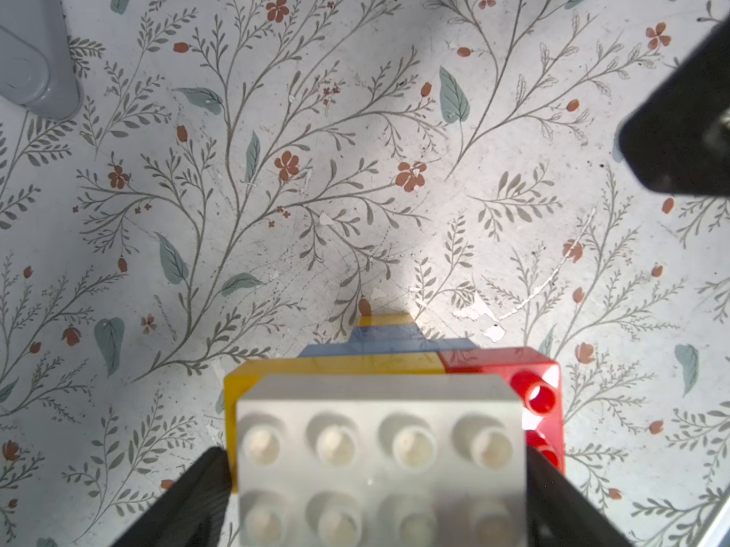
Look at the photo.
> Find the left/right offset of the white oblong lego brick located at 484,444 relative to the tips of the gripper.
Just about 2.4 centimeters right.
